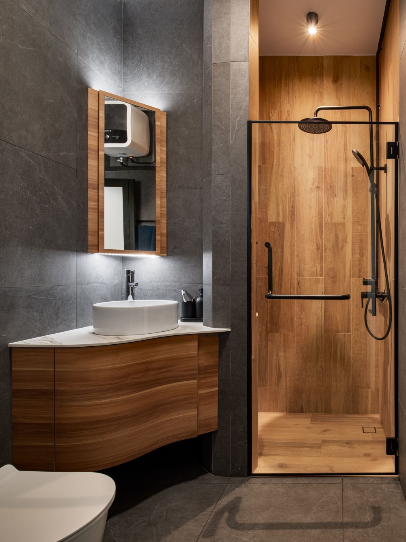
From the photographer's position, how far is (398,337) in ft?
7.14

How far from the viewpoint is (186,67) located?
2.62 meters

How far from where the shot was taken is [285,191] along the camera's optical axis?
2207mm

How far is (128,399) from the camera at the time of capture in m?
1.86

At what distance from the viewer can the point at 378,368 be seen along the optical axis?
2.19 meters

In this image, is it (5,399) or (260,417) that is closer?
(5,399)

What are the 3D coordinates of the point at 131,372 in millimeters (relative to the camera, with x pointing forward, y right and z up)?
(1878, -342, -482)

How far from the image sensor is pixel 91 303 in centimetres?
235

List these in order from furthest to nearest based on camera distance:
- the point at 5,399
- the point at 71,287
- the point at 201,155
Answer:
the point at 201,155 > the point at 71,287 > the point at 5,399

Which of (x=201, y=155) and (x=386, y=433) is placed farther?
(x=201, y=155)

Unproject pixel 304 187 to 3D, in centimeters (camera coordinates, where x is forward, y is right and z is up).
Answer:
(219, 56, 46)

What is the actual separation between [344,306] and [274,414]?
2.41 ft

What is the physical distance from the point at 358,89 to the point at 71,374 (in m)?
2.78

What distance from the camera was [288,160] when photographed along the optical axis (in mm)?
2195

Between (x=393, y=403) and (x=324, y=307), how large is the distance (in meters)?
0.67

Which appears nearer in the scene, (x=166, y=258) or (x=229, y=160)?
(x=229, y=160)

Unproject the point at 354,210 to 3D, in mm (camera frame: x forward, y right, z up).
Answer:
(2182, 840, 333)

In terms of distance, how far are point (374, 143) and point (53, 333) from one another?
2021 mm

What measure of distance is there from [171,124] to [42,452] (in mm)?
2057

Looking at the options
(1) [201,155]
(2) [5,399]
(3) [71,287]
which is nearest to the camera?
(2) [5,399]

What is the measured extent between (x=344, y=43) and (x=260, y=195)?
1558 millimetres

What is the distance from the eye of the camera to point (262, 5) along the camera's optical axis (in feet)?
8.48

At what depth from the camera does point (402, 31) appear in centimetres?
210
